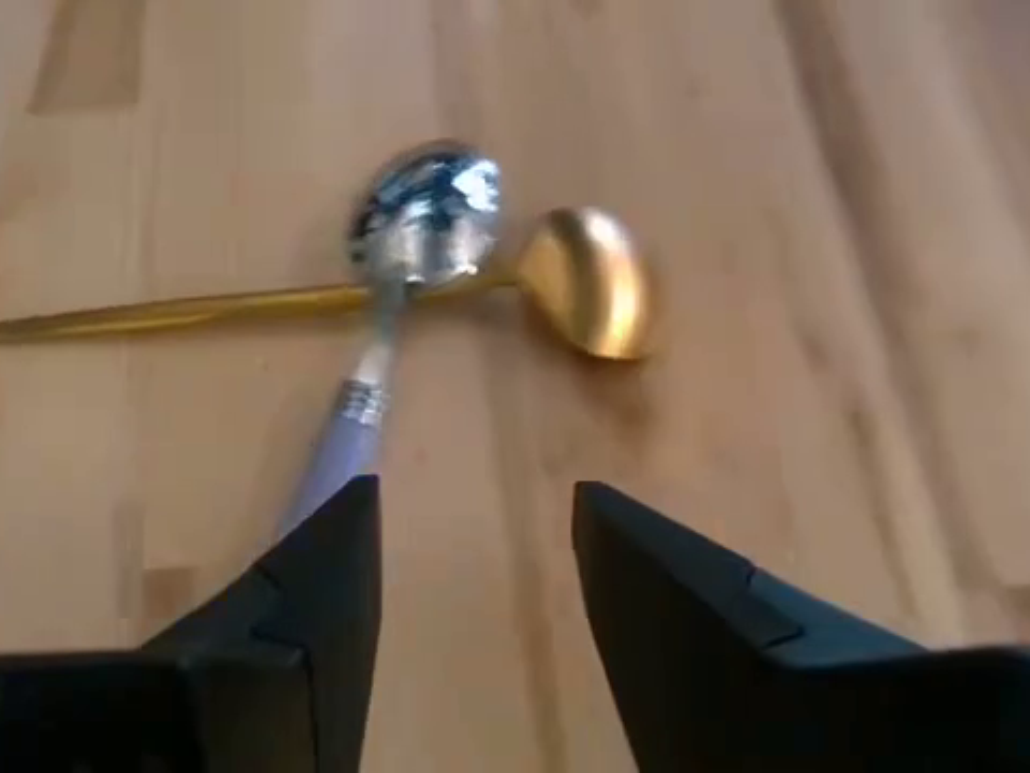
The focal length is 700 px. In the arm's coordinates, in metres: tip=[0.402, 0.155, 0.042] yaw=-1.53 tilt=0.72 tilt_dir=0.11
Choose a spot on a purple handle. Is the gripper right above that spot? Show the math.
Purple handle: pixel (346, 447)
Going straight down, the gripper lands at: (490, 543)
Gap right in the image ≈ -0.031 m
Gap up in the image ≈ 0.020 m
Image right, in the arm's axes = (cos(yaw), sin(yaw)) = (cos(-1.53), sin(-1.53)) = (0.041, -0.999)
Image up, in the arm's axes = (-sin(yaw), cos(yaw)) = (0.999, 0.041)
Move = gap right × image right + gap up × image up = -0.031 × (0.041, -0.999) + 0.020 × (0.999, 0.041) = (0.019, 0.032) m
New position = tip + move = (0.402, 0.155) + (0.019, 0.032) = (0.421, 0.187) m
Length of the move = √(0.019² + 0.032²) = 0.037 m
Lined up (within 0.02 m)? 0.037 ≥ 0.02, so no
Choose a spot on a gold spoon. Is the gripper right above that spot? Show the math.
Gold spoon: pixel (580, 275)
Going straight down, the gripper lands at: (490, 543)
Gap right in the image ≈ 0.024 m
Gap up in the image ≈ 0.062 m
Image right, in the arm's axes = (cos(yaw), sin(yaw)) = (cos(-1.53), sin(-1.53)) = (0.041, -0.999)
Image up, in the arm's axes = (-sin(yaw), cos(yaw)) = (0.999, 0.041)
Move = gap right × image right + gap up × image up = 0.024 × (0.041, -0.999) + 0.062 × (0.999, 0.041) = (0.063, -0.021) m
New position = tip + move = (0.402, 0.155) + (0.063, -0.021) = (0.465, 0.134) m
Length of the move = √(0.063² + (-0.021)²) = 0.066 m
Lined up (within 0.02 m)? 0.066 ≥ 0.02, so no
